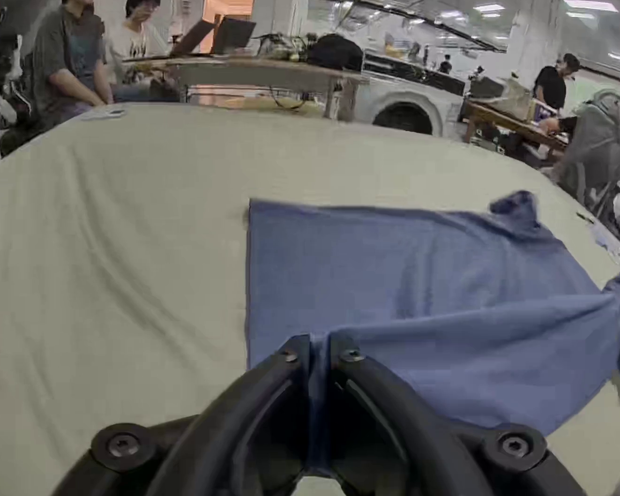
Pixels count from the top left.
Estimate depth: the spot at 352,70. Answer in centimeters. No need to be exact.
100 cm.
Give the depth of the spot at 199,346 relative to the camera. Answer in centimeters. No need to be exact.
20 cm.
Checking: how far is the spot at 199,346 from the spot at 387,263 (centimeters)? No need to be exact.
20 cm.
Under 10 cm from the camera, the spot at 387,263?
No.
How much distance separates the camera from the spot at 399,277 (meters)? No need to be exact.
0.26 m.
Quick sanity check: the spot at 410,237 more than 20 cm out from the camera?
Yes.
